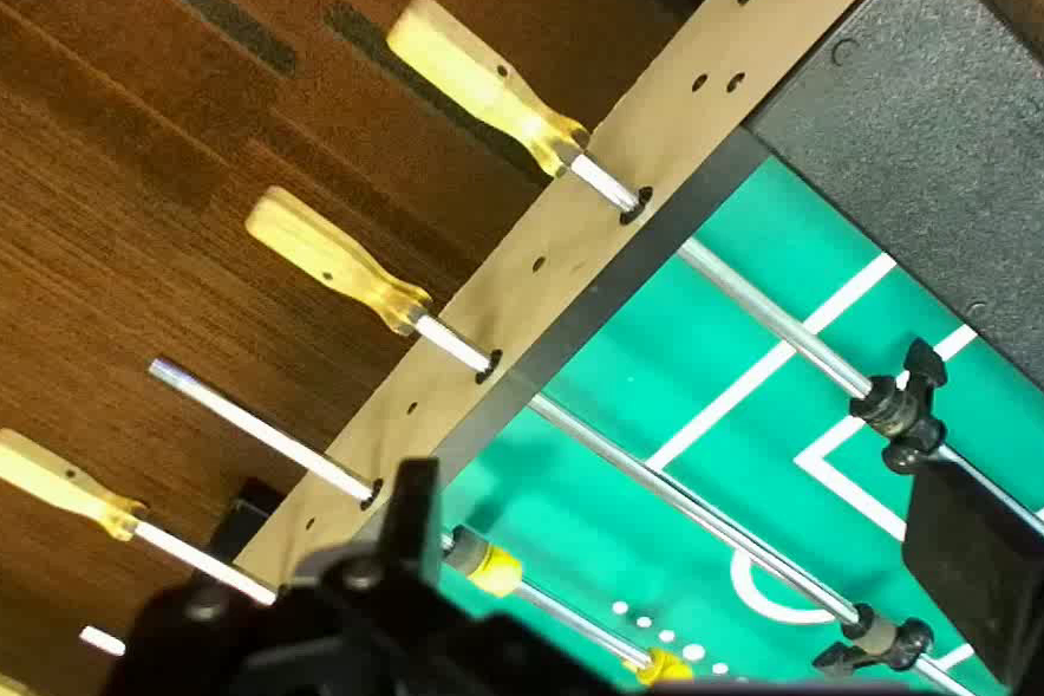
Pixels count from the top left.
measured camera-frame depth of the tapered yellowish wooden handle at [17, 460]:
635 millimeters
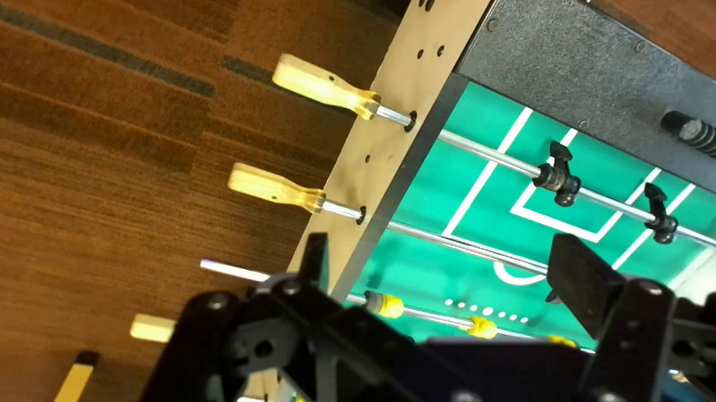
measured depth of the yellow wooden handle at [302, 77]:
449 millimeters
